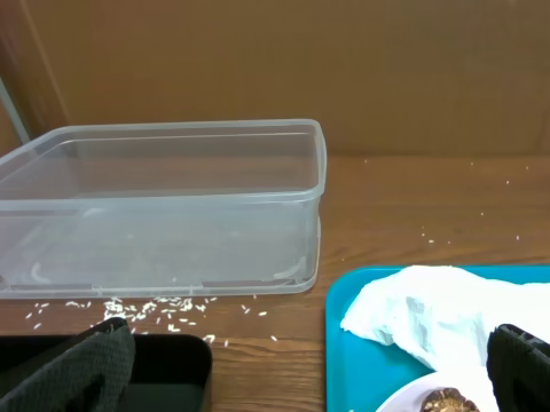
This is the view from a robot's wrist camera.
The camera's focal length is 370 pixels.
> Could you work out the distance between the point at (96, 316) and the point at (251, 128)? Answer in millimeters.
246 millimetres
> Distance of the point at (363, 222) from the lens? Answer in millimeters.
431 millimetres
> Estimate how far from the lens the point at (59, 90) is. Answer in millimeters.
633 millimetres
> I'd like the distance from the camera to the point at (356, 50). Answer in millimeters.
523 millimetres
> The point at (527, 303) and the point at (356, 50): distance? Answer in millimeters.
411 millimetres
